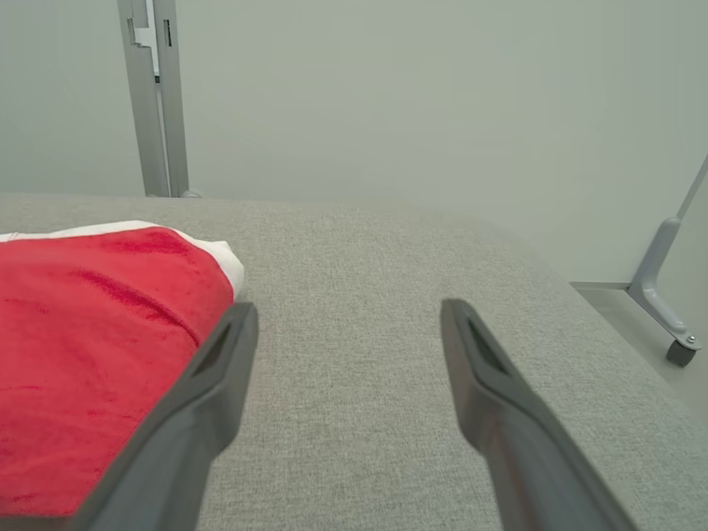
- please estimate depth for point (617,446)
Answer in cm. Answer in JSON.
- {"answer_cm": 25.9}
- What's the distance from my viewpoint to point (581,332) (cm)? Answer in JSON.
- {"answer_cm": 35.4}
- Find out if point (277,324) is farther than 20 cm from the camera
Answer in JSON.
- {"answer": true}
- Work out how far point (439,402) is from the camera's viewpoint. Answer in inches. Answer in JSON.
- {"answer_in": 10.3}
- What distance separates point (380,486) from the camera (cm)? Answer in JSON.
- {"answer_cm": 21.4}
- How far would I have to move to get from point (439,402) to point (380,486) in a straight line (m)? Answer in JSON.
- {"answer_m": 0.066}
